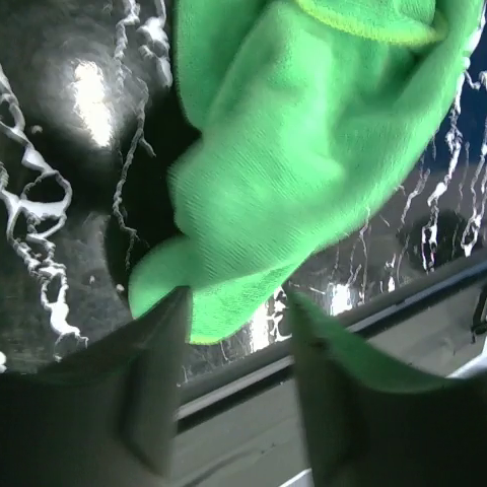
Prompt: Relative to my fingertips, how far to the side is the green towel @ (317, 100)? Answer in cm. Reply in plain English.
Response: From here, 3.0 cm right.

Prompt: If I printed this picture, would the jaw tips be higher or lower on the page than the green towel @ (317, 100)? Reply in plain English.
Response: The jaw tips are lower in the picture.

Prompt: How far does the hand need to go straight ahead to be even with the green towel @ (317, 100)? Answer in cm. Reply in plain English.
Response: Looks like 6.1 cm.

